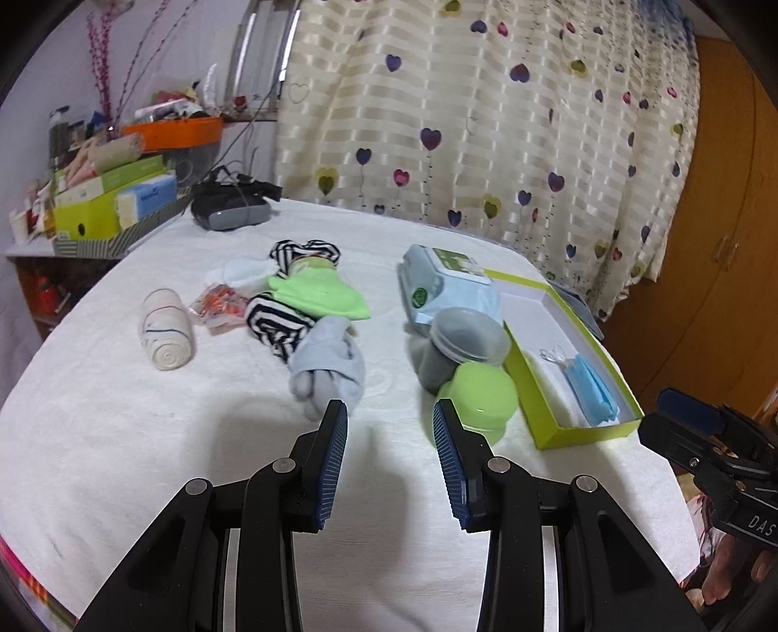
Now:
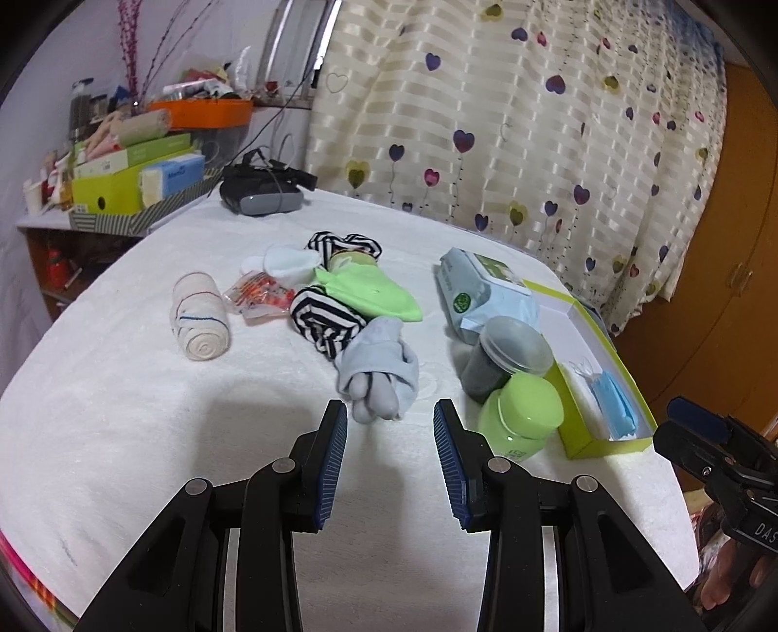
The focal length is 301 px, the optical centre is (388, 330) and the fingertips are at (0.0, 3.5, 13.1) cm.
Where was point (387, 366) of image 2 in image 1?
[329, 363]
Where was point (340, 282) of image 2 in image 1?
[290, 287]
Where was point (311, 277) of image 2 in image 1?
[266, 285]
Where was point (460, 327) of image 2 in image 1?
[417, 322]
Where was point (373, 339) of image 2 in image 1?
[317, 339]
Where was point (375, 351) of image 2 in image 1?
[318, 350]
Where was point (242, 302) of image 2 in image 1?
[205, 314]
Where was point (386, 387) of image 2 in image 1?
[328, 384]
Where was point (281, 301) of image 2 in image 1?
[241, 309]
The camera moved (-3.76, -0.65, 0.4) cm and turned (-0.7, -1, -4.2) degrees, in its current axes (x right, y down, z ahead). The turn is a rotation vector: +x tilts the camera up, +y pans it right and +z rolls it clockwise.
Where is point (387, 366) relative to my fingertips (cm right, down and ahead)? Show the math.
Match in image 1: (329, 363)
Lens distortion: small
Corrected for the turn = (329, 363) rotated by (0.7, 1, 4.2) degrees = (332, 355)
Parallax in x = 332 − 387 = -55 px
Pixels from centre = 332 − 388 = -56 px
Depth = (focal length × move right − pixels from centre × move ahead) / parallax = (301 × (-3.76) − (-56) × 0.4) / (-55) = (-1131.76 − (-22.4)) / (-55) = -1109.36 / (-55) = 20.2 cm
Right of the camera = (x − centre x) × depth / focal length = (387 − 388) × 20.2 / 301 = -0.1 cm
Down from the camera = (y − centre y) × depth / focal length = (366 − 330) × 20.2 / 301 = 2.4 cm
From the fingertips = (right, down, depth) − fingertips = (-0.1, 2.4, 20.2) − (0.0, 3.5, 13.1) = (-0.1, -1.1, 7.1) cm
Would the fingertips close on that exact spot? no
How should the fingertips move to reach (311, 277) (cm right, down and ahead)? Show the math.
Match in image 1: (266, 285)
Lens distortion: too large to triangulate
Depth ≈ 29.1 cm
Right of the camera ≈ -7.7 cm
Down from the camera ≈ -5.3 cm
From the fingertips = (right, down, depth) − fingertips = (-7.7, -5.3, 29.1) − (0.0, 3.5, 13.1) = (-7.7, -8.8, 16.0) cm
Would the fingertips close on that exact spot? no
